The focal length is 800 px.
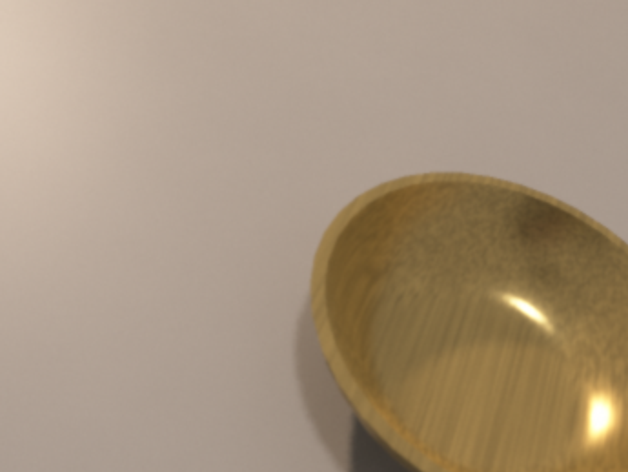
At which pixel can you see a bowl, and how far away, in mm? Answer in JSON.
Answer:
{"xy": [514, 350], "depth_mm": 191}

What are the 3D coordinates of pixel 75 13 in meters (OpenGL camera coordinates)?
(-0.073, 0.068, -0.247)

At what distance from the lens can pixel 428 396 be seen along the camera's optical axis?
0.18 meters

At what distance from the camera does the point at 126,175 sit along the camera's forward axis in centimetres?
20.6

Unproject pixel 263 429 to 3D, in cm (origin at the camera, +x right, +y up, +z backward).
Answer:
(-1.1, -4.0, -16.6)

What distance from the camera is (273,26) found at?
0.27 m

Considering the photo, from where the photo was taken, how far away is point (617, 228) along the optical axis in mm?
238

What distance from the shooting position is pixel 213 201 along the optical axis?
8.15 inches

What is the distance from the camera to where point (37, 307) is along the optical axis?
173 mm

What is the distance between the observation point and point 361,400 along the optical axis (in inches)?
5.70

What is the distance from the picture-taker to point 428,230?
196mm
